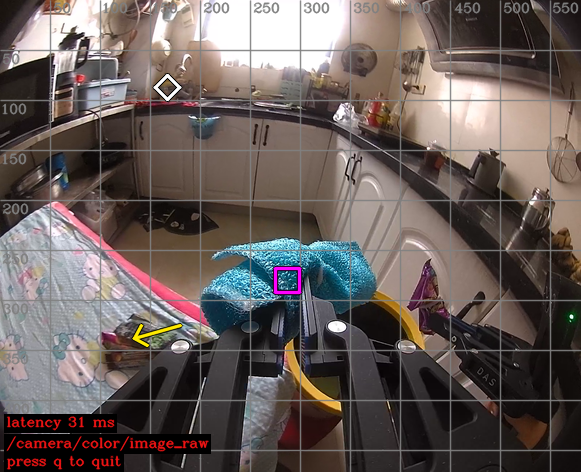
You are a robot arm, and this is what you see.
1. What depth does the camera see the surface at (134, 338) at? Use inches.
~7.6 inches
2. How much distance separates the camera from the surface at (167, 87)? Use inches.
~51.3 inches
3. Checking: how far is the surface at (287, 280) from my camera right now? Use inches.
~4.0 inches
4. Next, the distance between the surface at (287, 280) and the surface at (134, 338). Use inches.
~9.0 inches
